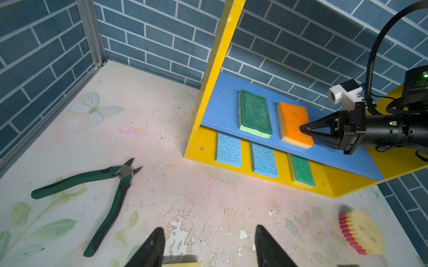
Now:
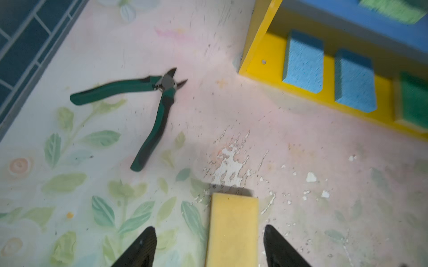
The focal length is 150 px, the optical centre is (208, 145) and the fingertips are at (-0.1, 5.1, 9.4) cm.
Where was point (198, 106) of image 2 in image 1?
[151, 187]
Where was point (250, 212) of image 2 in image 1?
out of view
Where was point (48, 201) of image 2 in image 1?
out of view
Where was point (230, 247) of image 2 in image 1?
out of view
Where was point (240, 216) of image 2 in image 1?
out of view
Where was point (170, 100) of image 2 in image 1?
[127, 185]
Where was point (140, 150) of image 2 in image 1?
[96, 234]
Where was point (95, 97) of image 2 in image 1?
[57, 189]
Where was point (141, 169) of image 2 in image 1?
[94, 253]
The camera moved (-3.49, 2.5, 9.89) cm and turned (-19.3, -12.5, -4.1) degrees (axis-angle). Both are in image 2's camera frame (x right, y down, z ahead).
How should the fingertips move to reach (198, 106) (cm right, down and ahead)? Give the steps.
Same point in image 1: (151, 187)
Lens distortion: small, but non-square pixels can throw off triangulation
Depth ≈ 27.1 cm
Right of the camera ≈ -1.9 cm
Down from the camera ≈ -6.6 cm
Offset = (right, down, depth) − fingertips = (-1.9, -6.6, 27.1) − (-0.1, 5.1, 9.4) = (-1.8, -11.7, 17.7) cm
Would closing now pinch that exact spot? no
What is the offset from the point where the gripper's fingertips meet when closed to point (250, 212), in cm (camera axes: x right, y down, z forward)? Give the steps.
Same point in image 1: out of view, so can't triangulate
Depth ≈ 22.3 cm
Right of the camera ≈ 6.2 cm
Down from the camera ≈ 9.2 cm
Offset = (right, down, depth) − fingertips = (6.2, 9.2, 22.3) − (-0.1, 5.1, 9.4) = (6.3, 4.1, 12.9) cm
Would closing now pinch that exact spot? no
